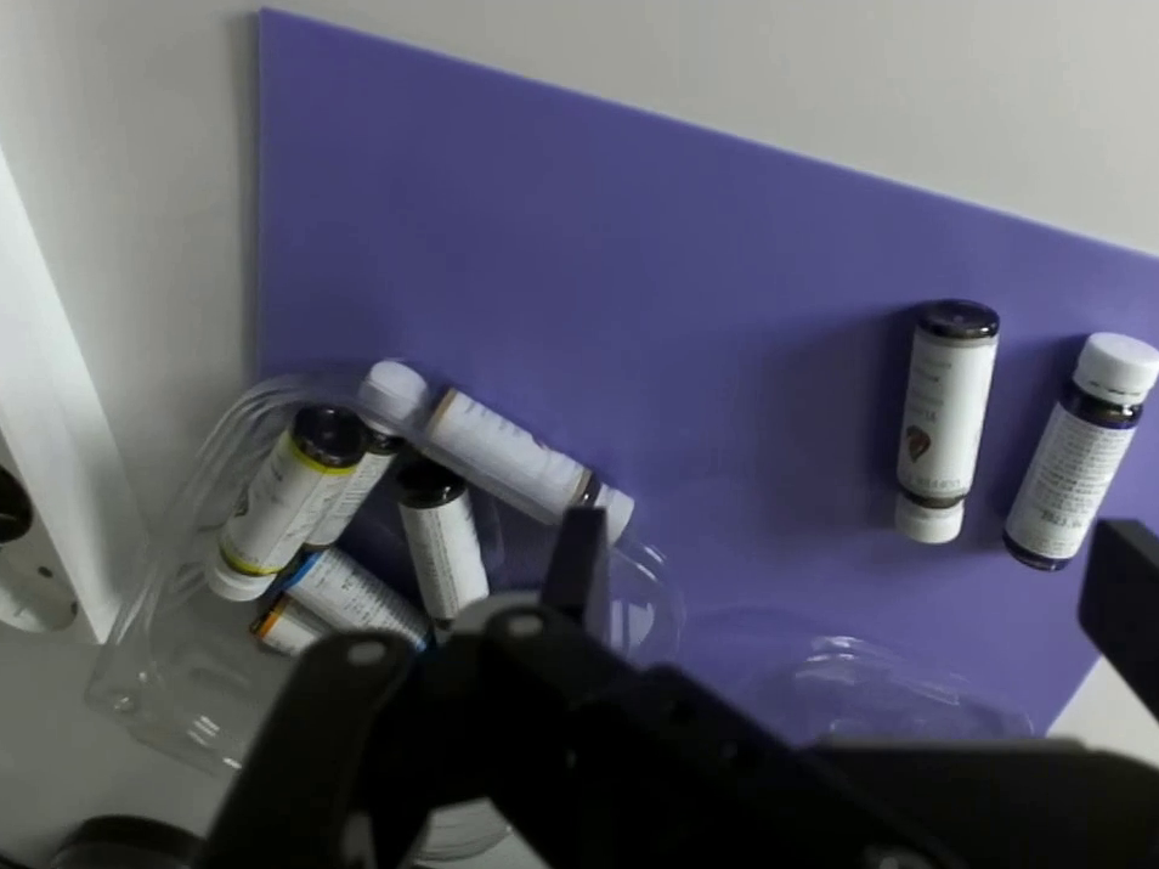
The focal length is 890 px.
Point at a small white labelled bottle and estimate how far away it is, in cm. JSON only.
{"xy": [1097, 411], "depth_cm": 26.7}
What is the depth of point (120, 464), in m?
0.335
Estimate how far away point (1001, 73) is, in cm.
24.2
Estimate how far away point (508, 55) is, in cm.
25.0
